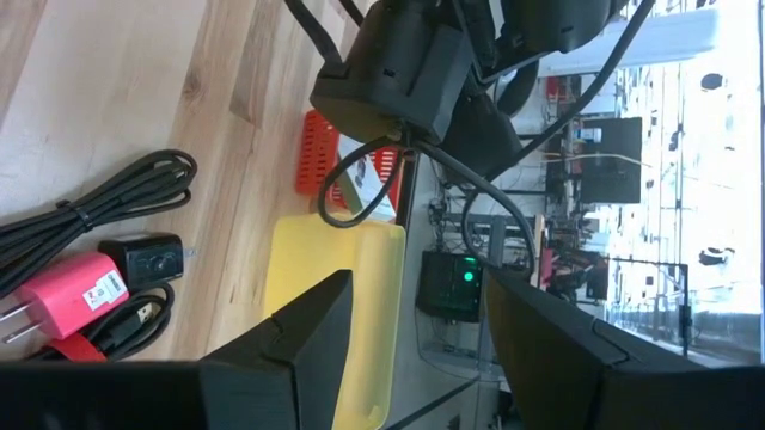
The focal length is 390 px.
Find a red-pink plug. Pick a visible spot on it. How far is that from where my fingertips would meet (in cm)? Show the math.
Where the fingertips would meet: at (422, 283), depth ~ 10.9 cm
Red-pink plug: at (78, 290), depth ~ 20.9 cm
Ahead = object depth - fingertip depth = 20.9 - 10.9 = 10.0 cm
Right of the fingertips ~ -17.8 cm
Down from the fingertips ~ 2.2 cm
Distance = sqrt(ahead**2 + right**2 + down**2) = sqrt(10.0**2 + (-17.8)**2 + 2.2**2) = 20.5 cm
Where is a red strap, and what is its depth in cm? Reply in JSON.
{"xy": [75, 346], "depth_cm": 21.9}
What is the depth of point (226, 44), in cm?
32.4
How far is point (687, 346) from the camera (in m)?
2.891
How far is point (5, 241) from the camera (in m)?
0.193
